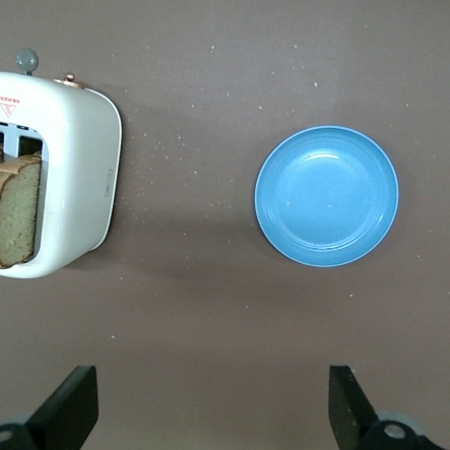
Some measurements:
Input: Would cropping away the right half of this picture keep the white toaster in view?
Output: Yes
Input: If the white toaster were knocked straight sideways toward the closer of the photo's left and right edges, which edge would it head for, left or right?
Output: Left
